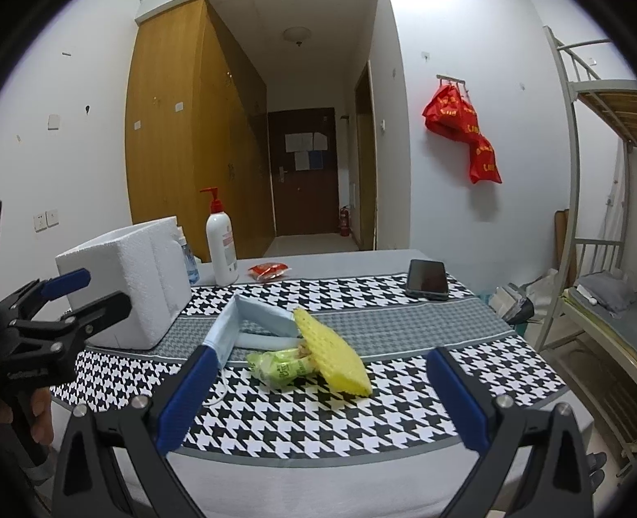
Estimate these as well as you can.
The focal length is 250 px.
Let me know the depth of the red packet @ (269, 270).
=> 494 millimetres
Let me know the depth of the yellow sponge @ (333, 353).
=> 219 millimetres
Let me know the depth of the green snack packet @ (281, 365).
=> 224 millimetres
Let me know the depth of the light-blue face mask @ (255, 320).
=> 317 millimetres
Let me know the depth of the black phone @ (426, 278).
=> 440 millimetres
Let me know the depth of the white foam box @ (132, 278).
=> 259 millimetres
